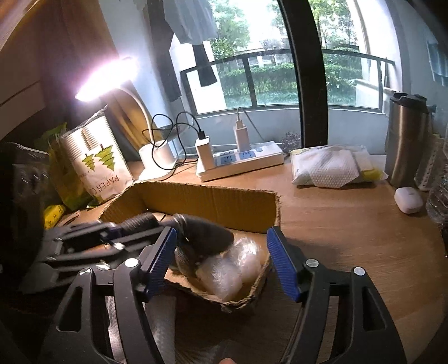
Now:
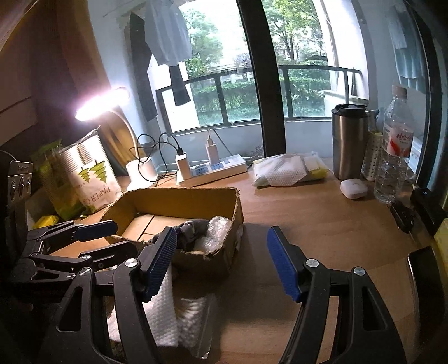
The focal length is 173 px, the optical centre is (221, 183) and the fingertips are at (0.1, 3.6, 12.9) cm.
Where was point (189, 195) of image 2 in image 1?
[211, 194]
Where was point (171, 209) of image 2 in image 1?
[187, 209]
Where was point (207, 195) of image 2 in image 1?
[236, 197]
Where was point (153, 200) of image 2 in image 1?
[165, 197]
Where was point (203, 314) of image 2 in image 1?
out of view
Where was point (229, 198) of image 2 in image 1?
[266, 204]
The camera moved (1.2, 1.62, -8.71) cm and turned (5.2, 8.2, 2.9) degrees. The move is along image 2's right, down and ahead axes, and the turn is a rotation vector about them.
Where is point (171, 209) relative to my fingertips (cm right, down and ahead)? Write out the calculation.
Same point in image 1: (187, 209)
Lens distortion: small
Without the rotation = (187, 209) rotated by (-5.2, -8.2, -2.9) degrees = (161, 229)
Parallax in y = 229 - 209 = 20 px
Pixels from centre = 229 - 183 = 46 px
Depth = (focal length * move down - pixels from centre * move ahead) / parallax = (173 * 1.62 - 46 * (-8.71)) / 20 = (280.26 - (-400.66)) / 20 = 680.92 / 20 = 34.0 cm
Right of the camera ≈ -10.1 cm
Down from the camera ≈ 5.4 cm
Offset = (right, down, depth) - fingertips = (-10.1, 5.4, 34.0) - (0.1, 3.6, 12.9) = (-10.2, 1.8, 21.1) cm
Would closing now pinch that exact spot? no
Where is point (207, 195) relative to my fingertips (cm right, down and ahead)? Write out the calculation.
Same point in image 1: (236, 197)
Lens distortion: small
Without the rotation = (236, 197) rotated by (-5.2, -8.2, -2.9) degrees = (212, 213)
Parallax in y = 213 - 195 = 18 px
Pixels from centre = 213 - 183 = 30 px
Depth = (focal length * move down - pixels from centre * move ahead) / parallax = (173 * 1.62 - 30 * (-8.71)) / 18 = (280.26 - (-261.3)) / 18 = 541.56 / 18 = 30.1 cm
Right of the camera = (x - centre x) * depth / focal length = (207 - 221) * 30.1 / 173 = -2.4 cm
Down from the camera = (y - centre y) * depth / focal length = (195 - 183) * 30.1 / 173 = 2.1 cm
Offset = (right, down, depth) - fingertips = (-2.4, 2.1, 30.1) - (0.1, 3.6, 12.9) = (-2.5, -1.5, 17.2) cm
Would closing now pinch that exact spot? no
